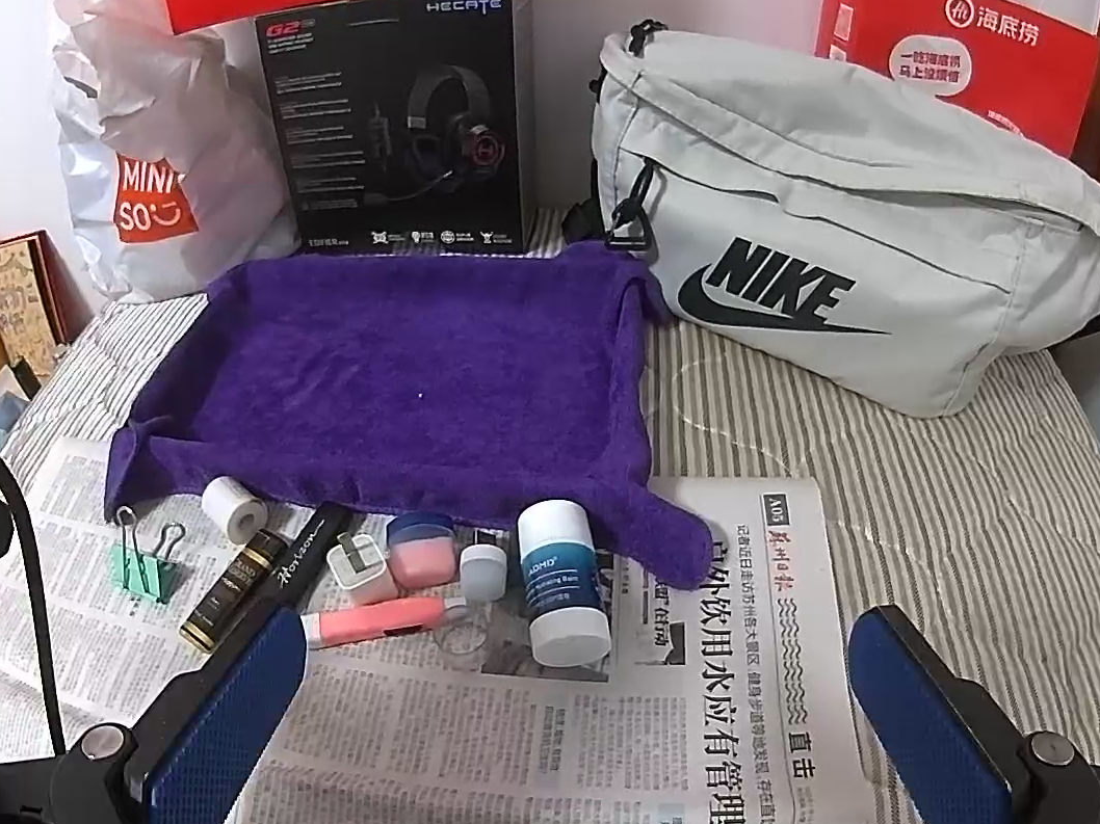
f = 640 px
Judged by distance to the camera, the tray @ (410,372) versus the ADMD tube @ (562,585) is farther.
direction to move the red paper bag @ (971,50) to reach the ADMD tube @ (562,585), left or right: left
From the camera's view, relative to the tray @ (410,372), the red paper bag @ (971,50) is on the right.
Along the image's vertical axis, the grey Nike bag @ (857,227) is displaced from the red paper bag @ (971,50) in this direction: down.
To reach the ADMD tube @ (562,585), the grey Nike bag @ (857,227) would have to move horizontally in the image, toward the left.
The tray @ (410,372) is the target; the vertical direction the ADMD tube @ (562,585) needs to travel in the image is up.
